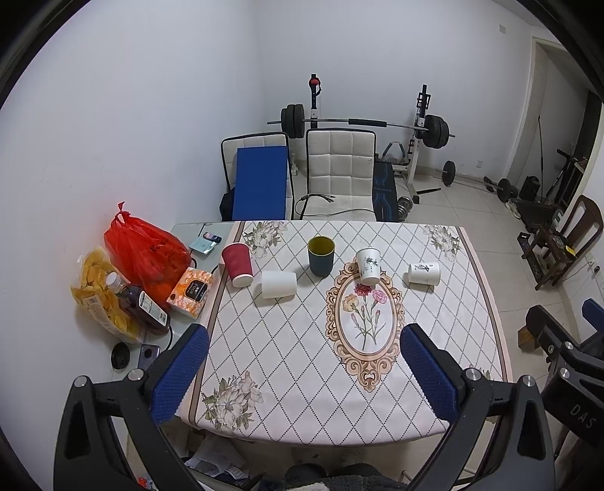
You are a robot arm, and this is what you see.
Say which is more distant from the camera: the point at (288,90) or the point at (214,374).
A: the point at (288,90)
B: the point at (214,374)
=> A
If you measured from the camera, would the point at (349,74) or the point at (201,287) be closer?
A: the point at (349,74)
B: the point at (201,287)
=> B
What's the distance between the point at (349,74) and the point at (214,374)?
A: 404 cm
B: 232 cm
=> B
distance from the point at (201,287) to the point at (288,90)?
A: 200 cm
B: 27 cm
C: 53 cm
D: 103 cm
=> A
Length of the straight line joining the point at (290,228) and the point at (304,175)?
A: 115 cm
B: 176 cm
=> B
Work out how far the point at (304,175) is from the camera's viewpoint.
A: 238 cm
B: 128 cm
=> A
